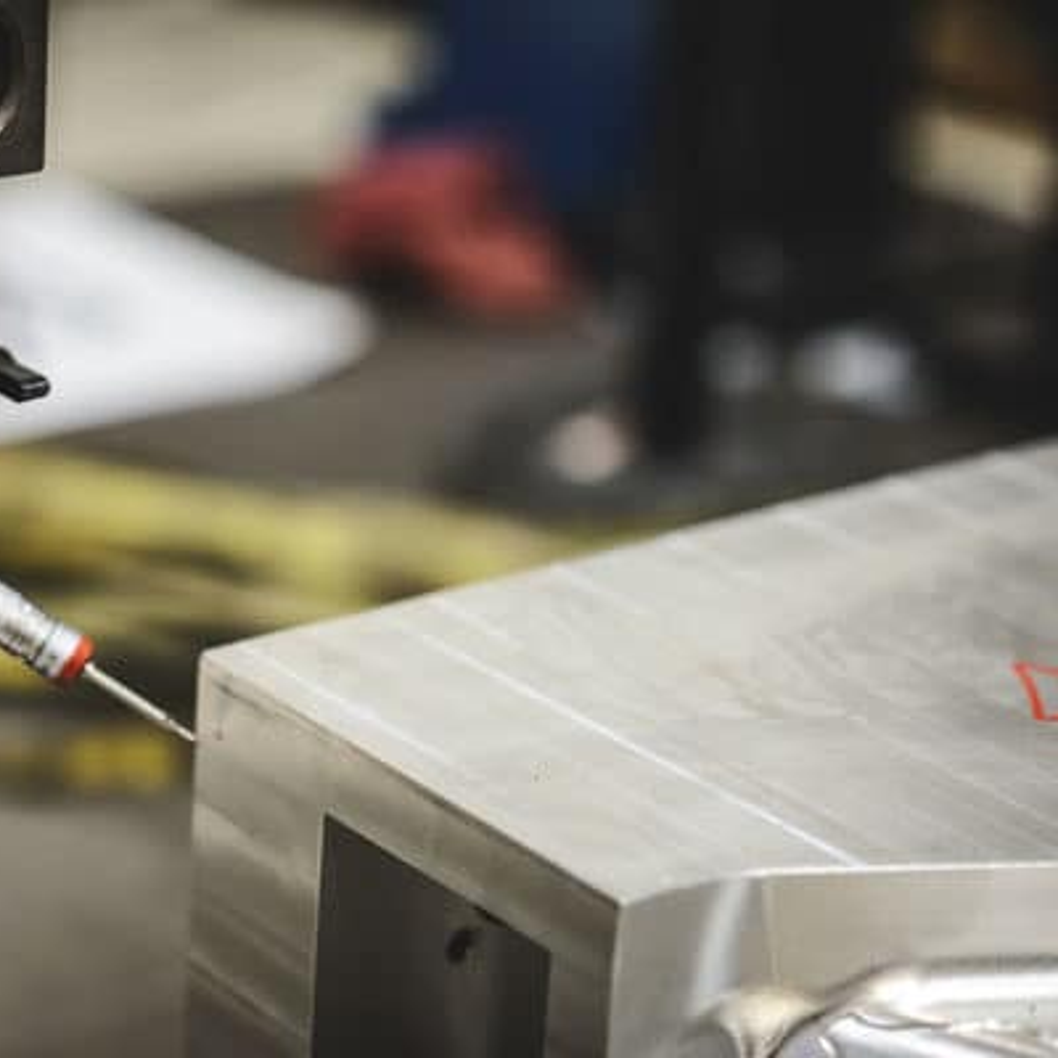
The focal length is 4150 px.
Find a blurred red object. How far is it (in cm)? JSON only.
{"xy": [448, 228], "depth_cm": 233.9}
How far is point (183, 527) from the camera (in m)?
1.966
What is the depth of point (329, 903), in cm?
139.0
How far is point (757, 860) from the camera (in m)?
1.330
